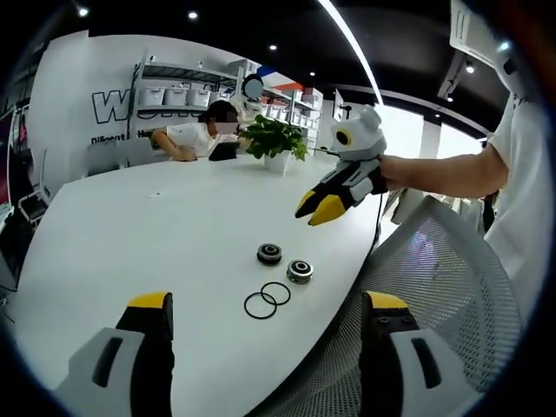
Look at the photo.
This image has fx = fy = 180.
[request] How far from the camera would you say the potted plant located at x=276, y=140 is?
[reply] 89.5 centimeters.
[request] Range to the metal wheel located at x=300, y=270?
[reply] 27.5 centimeters.
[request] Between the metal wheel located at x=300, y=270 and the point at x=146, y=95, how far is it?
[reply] 234.0 centimeters.
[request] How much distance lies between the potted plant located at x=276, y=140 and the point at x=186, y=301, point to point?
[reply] 85.2 centimeters.
